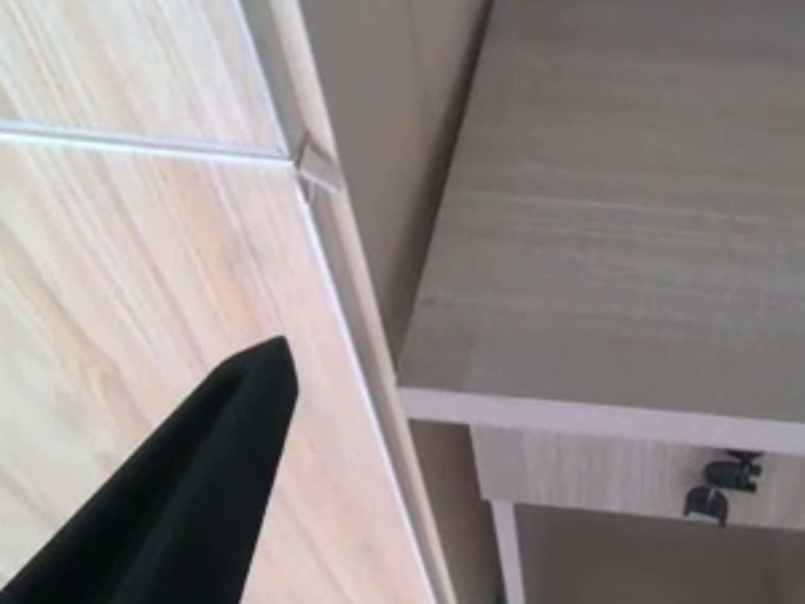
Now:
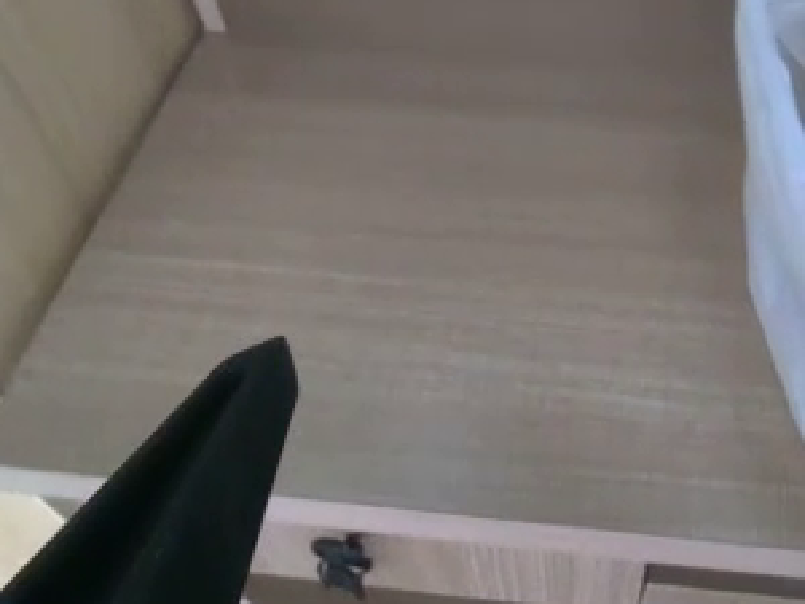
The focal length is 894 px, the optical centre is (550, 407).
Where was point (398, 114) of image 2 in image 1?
[713, 65]
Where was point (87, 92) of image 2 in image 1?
[444, 38]
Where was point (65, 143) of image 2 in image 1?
[430, 86]
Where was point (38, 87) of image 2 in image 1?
[423, 29]
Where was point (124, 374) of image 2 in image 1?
[525, 304]
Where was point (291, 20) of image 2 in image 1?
out of view
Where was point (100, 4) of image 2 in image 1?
out of view
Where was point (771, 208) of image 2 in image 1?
out of view
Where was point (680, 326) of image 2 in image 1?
out of view
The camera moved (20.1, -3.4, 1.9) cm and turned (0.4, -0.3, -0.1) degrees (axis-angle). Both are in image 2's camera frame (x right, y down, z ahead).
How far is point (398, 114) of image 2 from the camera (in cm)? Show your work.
Match in image 1: (713, 65)
Lens distortion: small
With the camera's turn undone = (713, 65) rotated by (-0.4, 0.3, 0.1) degrees = (718, 72)
Parallax in x = 718 - 398 = 320 px
Pixels from centre = 718 - 550 = 168 px
Depth = (focal length * move right - pixels from centre * move ahead) / parallax = (894 * 20.1 - 168 * 1.9) / 320 = (17969.4 - 319.2) / 320 = 17650.2 / 320 = 55.2 cm
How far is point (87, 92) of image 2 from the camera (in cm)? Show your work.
Match in image 1: (444, 38)
Lens distortion: small
With the camera's turn undone = (444, 38) rotated by (-0.4, 0.3, 0.1) degrees = (450, 45)
Parallax in x = 450 - 87 = 363 px
Pixels from centre = 450 - 550 = -100 px
Depth = (focal length * move right - pixels from centre * move ahead) / parallax = (894 * 20.1 - (-100) * 1.9) / 363 = (17969.4 - (-190)) / 363 = 18159.4 / 363 = 50.0 cm
